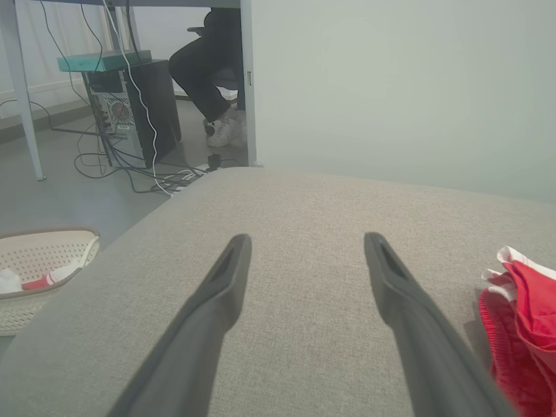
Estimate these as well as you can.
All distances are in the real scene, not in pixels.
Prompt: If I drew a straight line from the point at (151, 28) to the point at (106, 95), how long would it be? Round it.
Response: Close to 75 in.

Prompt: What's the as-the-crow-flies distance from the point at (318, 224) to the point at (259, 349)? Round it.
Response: About 7 in.

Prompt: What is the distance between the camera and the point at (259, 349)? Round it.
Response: The point at (259, 349) sits about 10 in away.

